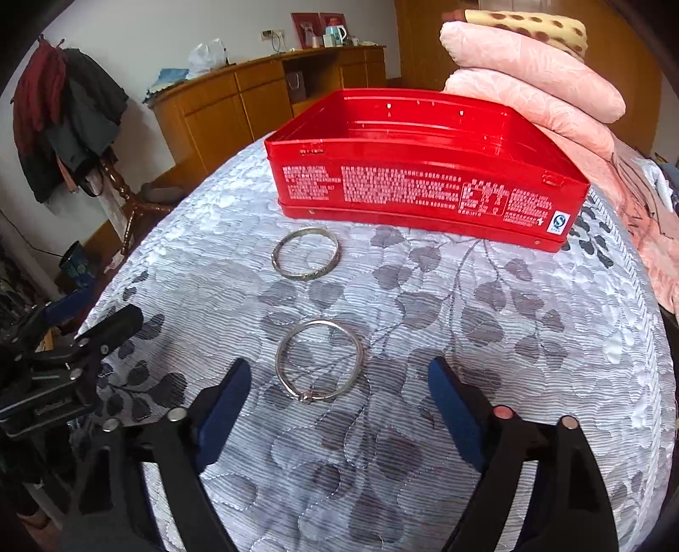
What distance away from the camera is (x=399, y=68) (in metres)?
2.771

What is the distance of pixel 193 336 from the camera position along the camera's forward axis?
0.150 meters

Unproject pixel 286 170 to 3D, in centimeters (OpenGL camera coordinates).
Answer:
(-3.8, 8.5, -17.2)

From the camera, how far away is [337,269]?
0.558 feet

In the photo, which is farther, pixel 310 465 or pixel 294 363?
pixel 294 363

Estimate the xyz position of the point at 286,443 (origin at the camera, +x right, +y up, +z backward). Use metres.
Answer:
(-0.026, -0.074, -0.108)

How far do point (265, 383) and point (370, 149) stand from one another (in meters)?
0.150

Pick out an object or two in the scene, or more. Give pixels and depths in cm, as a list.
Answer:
- red tin box [424, 169]: 14.5 cm
- cover [488, 331]: 13.1 cm

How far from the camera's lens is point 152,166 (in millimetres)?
1292

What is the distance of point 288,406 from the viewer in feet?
0.394

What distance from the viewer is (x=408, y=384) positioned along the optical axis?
0.121 m

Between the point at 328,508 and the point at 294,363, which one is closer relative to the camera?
the point at 328,508

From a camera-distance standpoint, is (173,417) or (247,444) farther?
(247,444)

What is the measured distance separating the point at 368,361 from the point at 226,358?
0.082m

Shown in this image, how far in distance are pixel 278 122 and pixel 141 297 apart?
1743 millimetres

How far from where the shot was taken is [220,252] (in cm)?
19.7

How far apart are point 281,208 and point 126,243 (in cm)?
149.6

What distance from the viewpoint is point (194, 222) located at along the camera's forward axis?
234mm
